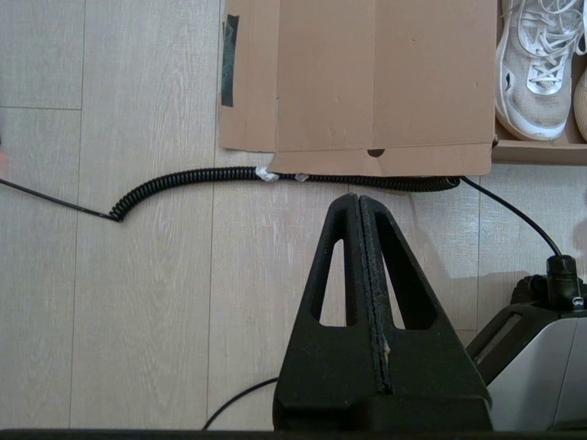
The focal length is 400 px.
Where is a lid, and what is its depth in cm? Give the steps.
Location: (383, 79)
Edge pixels: (219, 88), (494, 88)
Size in the image = 494 − 219 = 275 px
Actual size ≈ 39.8 cm
Distance from the camera = focal length × actual size / size in the image = 400 × 39.8 / 275 = 57.9 cm
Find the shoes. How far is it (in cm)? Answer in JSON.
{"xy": [548, 98], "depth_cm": 56.6}
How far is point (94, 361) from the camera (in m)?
0.621
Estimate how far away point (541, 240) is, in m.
0.623
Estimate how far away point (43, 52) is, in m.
0.609
